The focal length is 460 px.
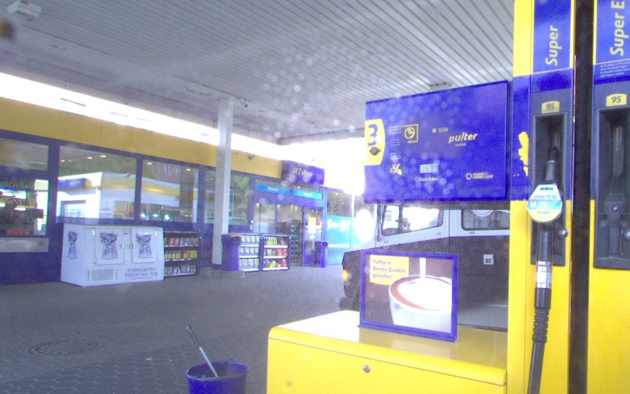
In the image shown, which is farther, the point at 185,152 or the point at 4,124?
the point at 185,152

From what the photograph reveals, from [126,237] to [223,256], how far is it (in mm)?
2721

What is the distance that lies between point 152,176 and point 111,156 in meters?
4.57

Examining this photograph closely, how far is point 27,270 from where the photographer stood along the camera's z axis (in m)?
9.85

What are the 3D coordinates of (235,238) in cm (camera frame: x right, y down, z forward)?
(-214, 109, 1275)

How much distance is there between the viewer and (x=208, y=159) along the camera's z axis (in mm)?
13242

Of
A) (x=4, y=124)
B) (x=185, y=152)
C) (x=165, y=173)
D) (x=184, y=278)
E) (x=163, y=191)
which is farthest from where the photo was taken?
(x=163, y=191)

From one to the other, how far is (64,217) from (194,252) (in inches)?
123

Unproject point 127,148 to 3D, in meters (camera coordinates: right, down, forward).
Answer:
(-4.38, -1.08, 11.42)

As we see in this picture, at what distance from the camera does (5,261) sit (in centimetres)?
957

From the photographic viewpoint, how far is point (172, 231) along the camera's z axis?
11.9m

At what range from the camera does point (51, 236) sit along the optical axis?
10217mm

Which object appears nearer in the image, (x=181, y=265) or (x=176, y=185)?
(x=181, y=265)

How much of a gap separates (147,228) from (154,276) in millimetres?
1057

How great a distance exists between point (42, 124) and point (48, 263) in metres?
2.73

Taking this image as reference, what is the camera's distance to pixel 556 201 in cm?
110

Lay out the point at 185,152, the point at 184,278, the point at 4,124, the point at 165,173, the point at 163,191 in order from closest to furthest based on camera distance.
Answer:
1. the point at 4,124
2. the point at 184,278
3. the point at 185,152
4. the point at 165,173
5. the point at 163,191

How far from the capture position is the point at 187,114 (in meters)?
14.7

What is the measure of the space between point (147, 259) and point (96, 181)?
6.64 metres

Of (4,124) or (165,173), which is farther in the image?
(165,173)

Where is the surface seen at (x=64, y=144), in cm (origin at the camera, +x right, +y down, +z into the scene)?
(-530, -106, 1043)

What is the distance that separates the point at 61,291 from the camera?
9.10 meters

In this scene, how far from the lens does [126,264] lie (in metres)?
10.4
